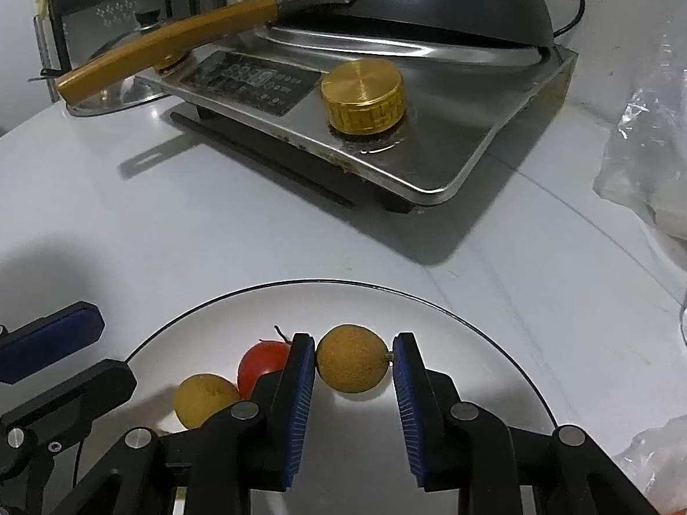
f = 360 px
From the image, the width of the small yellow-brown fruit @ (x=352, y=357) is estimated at 1.0 inches.
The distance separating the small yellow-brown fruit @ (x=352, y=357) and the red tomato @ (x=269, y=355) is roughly 1.3 inches.
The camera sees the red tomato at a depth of 4.9 inches.
